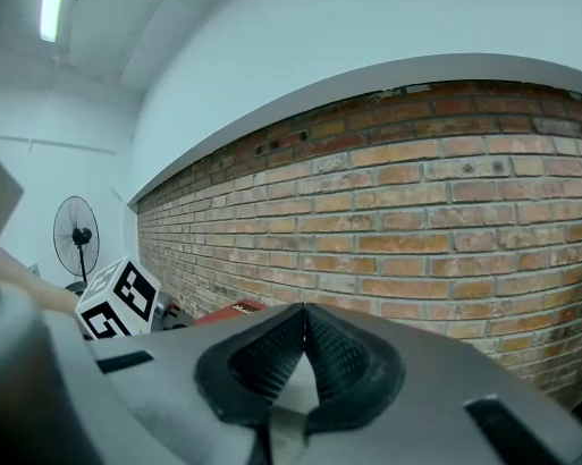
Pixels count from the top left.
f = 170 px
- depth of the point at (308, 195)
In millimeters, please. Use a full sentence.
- The distance between the lens and the point at (308, 195) is 497 mm.
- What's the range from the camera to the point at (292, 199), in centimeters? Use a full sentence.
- In this image, the depth of the point at (292, 199) is roughly 52.7 cm.
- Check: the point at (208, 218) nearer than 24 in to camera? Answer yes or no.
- No
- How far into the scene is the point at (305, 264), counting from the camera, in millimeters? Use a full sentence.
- From the lens, the point at (305, 264) is about 516 mm away.
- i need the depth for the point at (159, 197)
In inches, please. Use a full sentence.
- Relative to the camera, the point at (159, 197) sits at a depth of 48.3 in.
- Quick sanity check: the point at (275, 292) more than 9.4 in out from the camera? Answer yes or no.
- Yes
